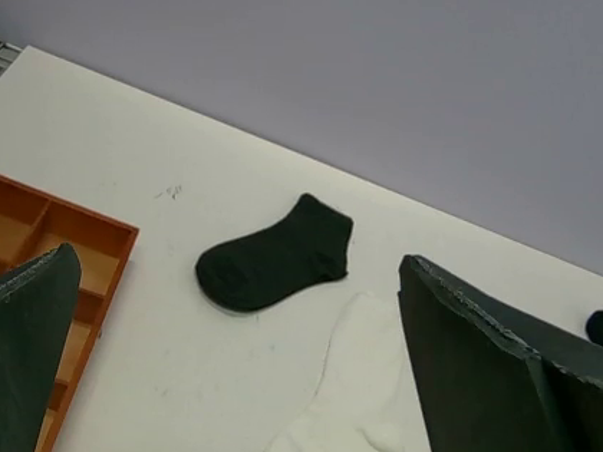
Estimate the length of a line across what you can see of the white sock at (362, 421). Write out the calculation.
Actual size ≈ 9.9 cm
Endpoints: (314, 395), (401, 443)
Apparent size = √((401 - 314)² + (443 - 395)²) = 99 px
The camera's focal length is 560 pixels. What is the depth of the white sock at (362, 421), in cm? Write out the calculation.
Depth = focal length × actual size / apparent size = 560 × 9.9 / 99 = 56.0 cm
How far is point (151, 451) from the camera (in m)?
0.46
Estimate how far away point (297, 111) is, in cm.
79.4
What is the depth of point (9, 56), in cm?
74.4
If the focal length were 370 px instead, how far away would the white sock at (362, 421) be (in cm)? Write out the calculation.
Depth = focal length × actual size / apparent size = 370 × 9.9 / 99 = 37.0 cm
